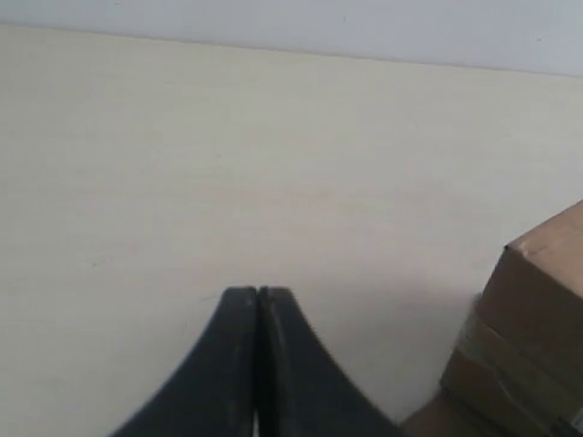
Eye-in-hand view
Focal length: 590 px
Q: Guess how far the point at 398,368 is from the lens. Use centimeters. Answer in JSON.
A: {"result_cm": 35.3}
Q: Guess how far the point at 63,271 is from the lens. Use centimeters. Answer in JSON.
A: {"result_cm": 36.1}
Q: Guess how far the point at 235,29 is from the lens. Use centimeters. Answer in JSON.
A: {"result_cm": 66.9}
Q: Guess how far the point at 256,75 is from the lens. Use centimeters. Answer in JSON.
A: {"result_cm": 62.7}
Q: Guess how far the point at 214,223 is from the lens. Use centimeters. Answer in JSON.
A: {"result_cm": 42.2}
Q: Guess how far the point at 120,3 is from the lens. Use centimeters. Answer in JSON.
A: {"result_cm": 62.3}
